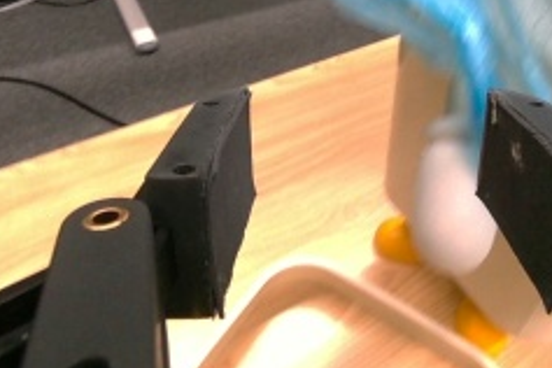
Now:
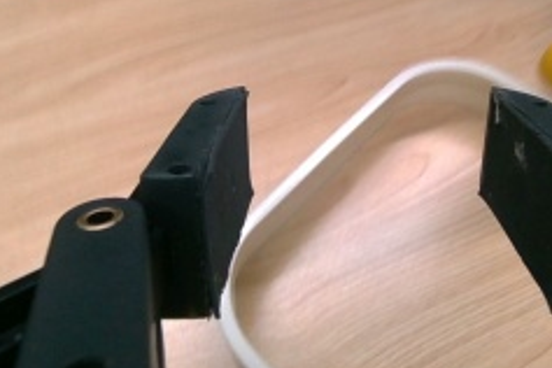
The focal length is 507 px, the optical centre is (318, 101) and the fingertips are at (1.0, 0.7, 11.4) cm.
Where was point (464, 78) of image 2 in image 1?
[313, 270]
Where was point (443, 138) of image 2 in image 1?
[304, 311]
